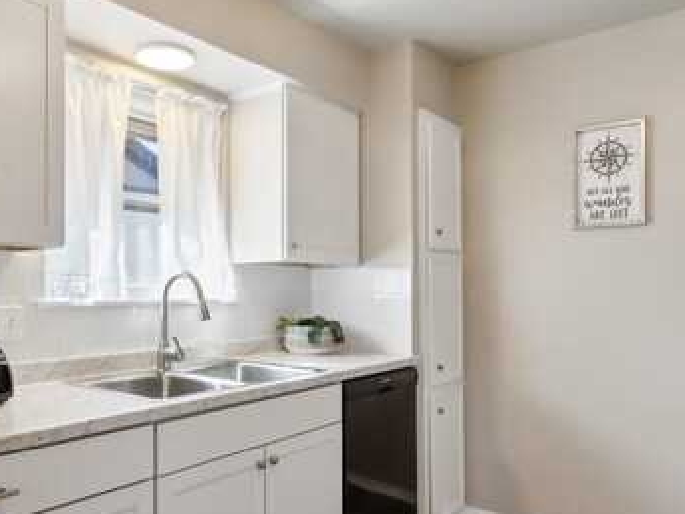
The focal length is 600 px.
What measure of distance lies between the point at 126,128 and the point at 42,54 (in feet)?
2.20

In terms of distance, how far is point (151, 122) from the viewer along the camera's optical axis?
250 centimetres

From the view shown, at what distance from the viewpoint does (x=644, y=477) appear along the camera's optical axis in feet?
9.40

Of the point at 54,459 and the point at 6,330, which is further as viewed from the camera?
the point at 6,330

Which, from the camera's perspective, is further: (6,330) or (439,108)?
(439,108)

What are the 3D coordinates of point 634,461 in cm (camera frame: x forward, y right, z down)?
(289, 129, 93)

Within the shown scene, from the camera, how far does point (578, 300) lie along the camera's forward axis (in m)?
3.06

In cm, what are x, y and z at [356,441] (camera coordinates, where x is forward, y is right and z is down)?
(243, 4, 75)

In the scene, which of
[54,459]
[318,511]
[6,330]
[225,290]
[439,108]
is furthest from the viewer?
[439,108]

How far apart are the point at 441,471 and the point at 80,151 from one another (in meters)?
2.26

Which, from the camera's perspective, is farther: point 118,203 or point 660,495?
point 660,495

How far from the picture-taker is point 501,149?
10.8 feet

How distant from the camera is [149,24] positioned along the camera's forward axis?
6.59 ft

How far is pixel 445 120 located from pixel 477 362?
4.23 ft

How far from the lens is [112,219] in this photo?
2.23 metres

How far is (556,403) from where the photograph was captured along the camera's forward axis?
121 inches

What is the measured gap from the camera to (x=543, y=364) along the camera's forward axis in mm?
3126

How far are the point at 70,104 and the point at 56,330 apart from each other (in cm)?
82

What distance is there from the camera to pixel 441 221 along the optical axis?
316cm

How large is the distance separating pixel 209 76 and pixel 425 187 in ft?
3.83

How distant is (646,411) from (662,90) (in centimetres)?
142

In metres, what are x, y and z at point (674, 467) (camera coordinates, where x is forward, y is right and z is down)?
(2.81, 1.42, 0.92)

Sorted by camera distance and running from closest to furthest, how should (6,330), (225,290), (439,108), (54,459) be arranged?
(54,459)
(6,330)
(225,290)
(439,108)
